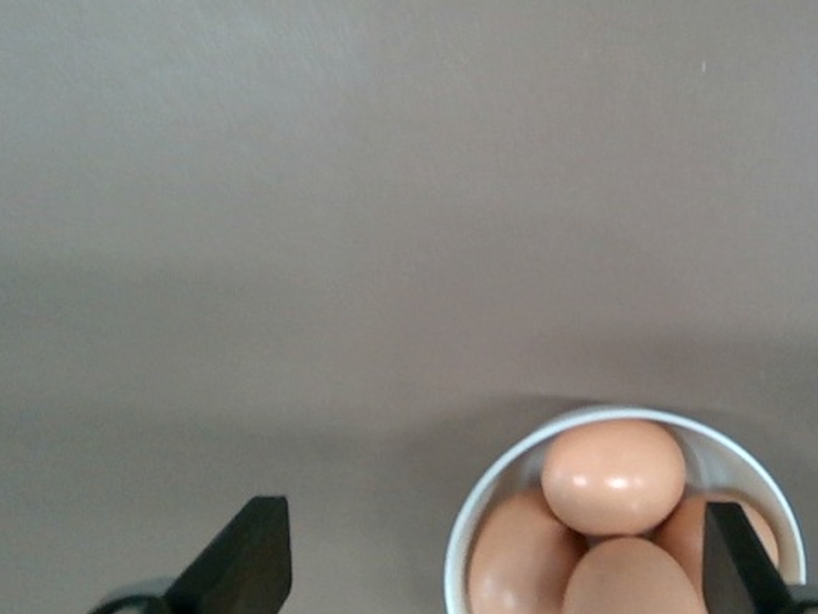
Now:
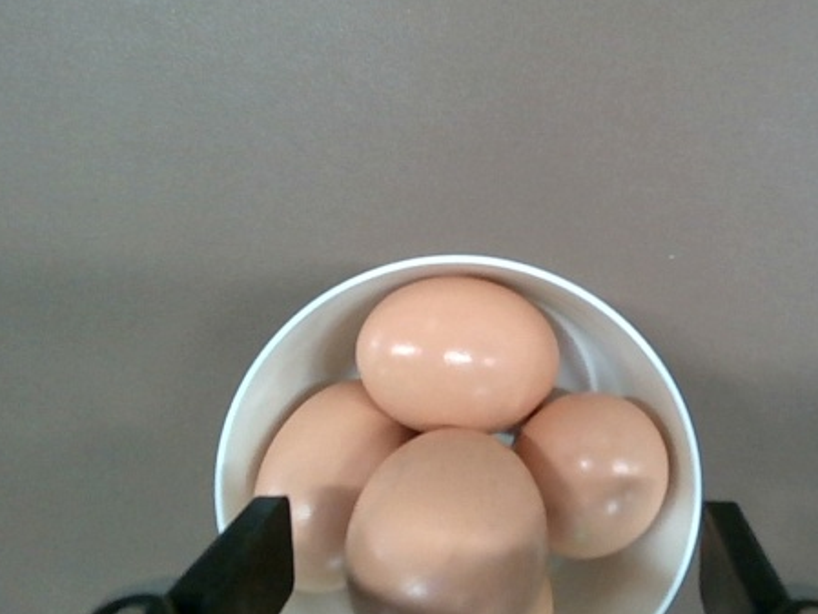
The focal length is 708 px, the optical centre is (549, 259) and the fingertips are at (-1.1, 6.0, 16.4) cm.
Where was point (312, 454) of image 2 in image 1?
[514, 560]
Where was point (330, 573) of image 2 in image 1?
out of view
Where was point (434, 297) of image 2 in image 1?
[598, 438]
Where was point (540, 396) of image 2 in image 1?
[676, 501]
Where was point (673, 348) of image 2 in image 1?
[767, 446]
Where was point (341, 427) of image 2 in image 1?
[533, 536]
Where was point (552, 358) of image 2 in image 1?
[682, 470]
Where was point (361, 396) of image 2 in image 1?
[543, 510]
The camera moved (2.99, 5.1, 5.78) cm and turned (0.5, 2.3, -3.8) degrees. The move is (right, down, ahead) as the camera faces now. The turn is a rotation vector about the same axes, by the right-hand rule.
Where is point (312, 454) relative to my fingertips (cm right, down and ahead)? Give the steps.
Match in image 1: (514, 560)
Lens distortion: small
Without the rotation = (514, 560) rotated by (-0.5, -2.3, 3.8) degrees = (465, 564)
Shift in x = 465 - 312 = 153 px
Pixels from centre = 465 - 549 = -84 px
Depth = (focal length × move right - pixels from centre × move ahead) / shift = (708 × 2.99 - (-84) × 5.78) / 153 = (2116.92 - (-485.52)) / 153 = 2602.44 / 153 = 17.0 cm
Right of the camera = (x - centre x) × depth / focal length = (312 - 549) × 17.0 / 708 = -5.7 cm
Down from the camera = (y - centre y) × depth / focal length = (454 - 259) × 17.0 / 708 = 4.7 cm
From the fingertips = (right, down, depth) - fingertips = (-5.7, 4.7, 17.0) - (-1.1, 6.0, 16.4) = (-4.6, -1.3, 0.6) cm
Between the fingers? maybe
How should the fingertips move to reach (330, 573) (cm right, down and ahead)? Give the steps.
Match in image 1: out of view, so can't triangulate
Depth by eye ≈ 16.8 cm
Right of the camera = (x - centre x) × depth / focal length = (330 - 549) × 16.8 / 708 = -5.2 cm
Down from the camera = (y - centre y) × depth / focal length = (573 - 259) × 16.8 / 708 = 7.5 cm
From the fingertips = (right, down, depth) - fingertips = (-5.2, 7.5, 16.8) - (-1.1, 6.0, 16.4) = (-4.1, 1.5, 0.4) cm
Between the fingers? maybe
